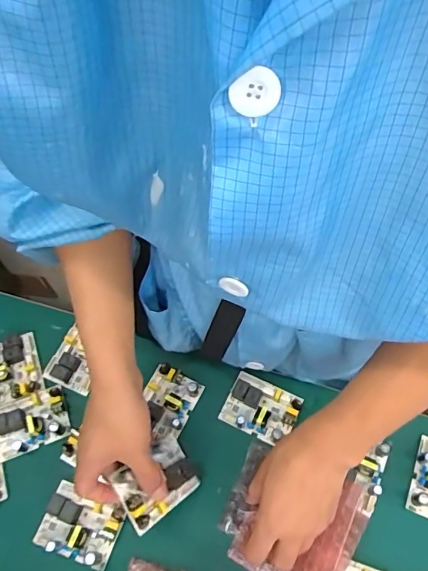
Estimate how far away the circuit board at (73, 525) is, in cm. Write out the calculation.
Edges: (45, 508), (117, 539)
True span ~ 7.9 cm
Apparent span = sqrt((117 - 45)**2 + (539 - 508)**2) = 78 px
Focal length ~ 460 px
Depth = focal length * true span / apparent span = 460 * 7.9 / 78 = 46.6 cm
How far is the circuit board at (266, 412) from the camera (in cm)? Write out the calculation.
Edges: (228, 393), (295, 426)
True span ~ 8.4 cm
Apparent span = sqrt((295 - 228)**2 + (426 - 393)**2) = 75 px
Depth = focal length * true span / apparent span = 460 * 8.4 / 75 = 51.5 cm
